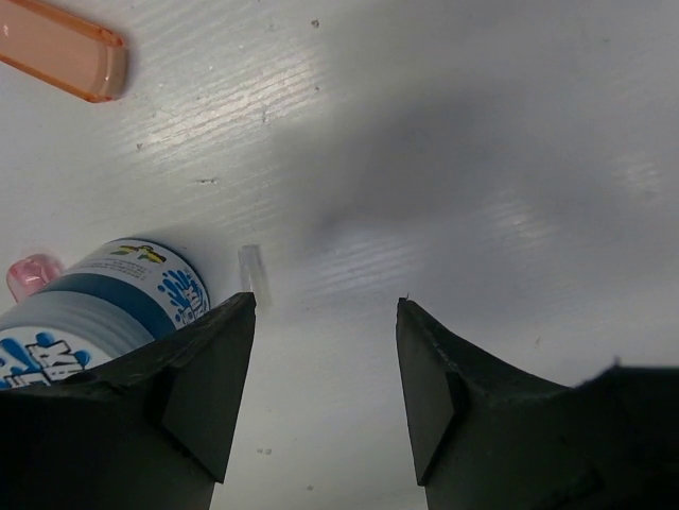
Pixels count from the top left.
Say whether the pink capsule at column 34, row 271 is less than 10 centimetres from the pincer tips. No
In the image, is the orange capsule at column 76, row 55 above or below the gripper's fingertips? Above
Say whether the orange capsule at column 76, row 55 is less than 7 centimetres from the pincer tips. No
